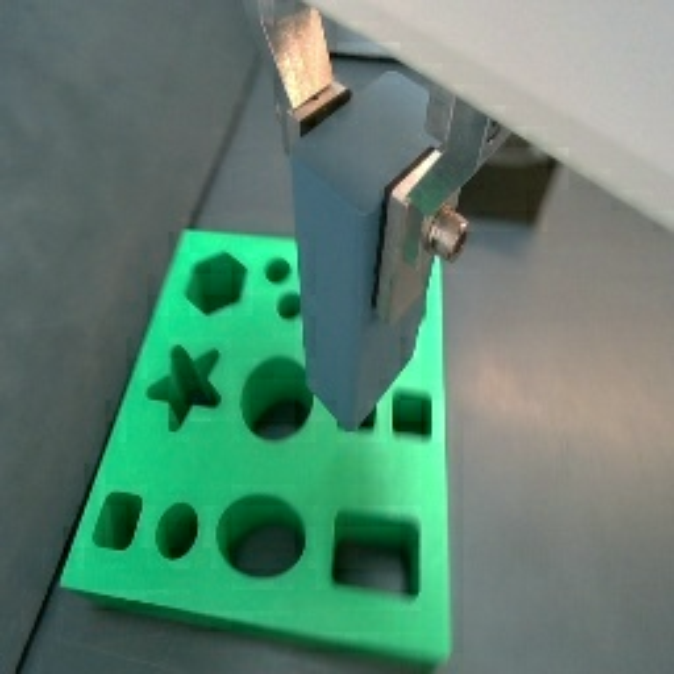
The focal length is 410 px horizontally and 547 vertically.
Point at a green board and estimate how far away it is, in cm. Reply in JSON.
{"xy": [225, 493], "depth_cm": 26.8}
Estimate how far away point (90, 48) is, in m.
0.399
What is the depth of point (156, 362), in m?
0.315
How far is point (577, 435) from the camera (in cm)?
33.1
